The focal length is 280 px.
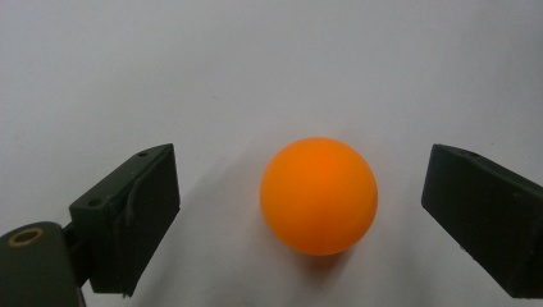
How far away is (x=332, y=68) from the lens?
14.9cm

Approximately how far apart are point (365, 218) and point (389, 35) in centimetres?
12.6

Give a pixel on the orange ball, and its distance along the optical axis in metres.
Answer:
[318,195], 0.083 metres

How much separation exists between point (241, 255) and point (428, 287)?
0.239 feet

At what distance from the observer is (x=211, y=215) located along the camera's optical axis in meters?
0.110

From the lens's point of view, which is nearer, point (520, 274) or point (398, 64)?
point (520, 274)

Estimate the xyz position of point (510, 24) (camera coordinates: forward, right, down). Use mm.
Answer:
(178, 155, -83)

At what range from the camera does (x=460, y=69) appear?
0.517 ft

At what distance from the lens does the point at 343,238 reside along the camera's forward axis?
8.6 centimetres

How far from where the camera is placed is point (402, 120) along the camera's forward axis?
13.8cm

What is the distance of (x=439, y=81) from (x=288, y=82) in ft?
0.279

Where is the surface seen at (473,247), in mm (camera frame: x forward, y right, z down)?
(78, 57, 27)

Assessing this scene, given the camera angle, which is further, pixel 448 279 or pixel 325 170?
pixel 448 279

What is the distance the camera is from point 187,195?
4.45 inches

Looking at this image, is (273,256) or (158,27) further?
(158,27)

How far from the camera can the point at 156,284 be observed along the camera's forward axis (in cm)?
9.8

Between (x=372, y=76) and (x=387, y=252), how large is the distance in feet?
0.297

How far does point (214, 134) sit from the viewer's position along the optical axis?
12.6cm
